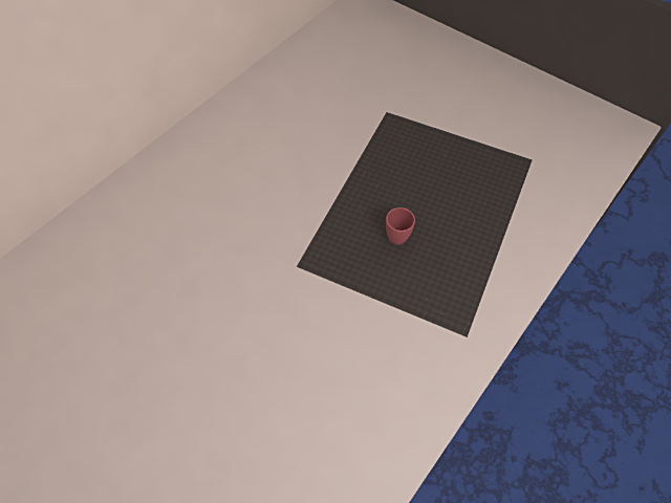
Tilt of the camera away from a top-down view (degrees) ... 31
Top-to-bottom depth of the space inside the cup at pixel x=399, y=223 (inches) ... 2.0
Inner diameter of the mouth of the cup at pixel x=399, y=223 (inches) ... 1.8
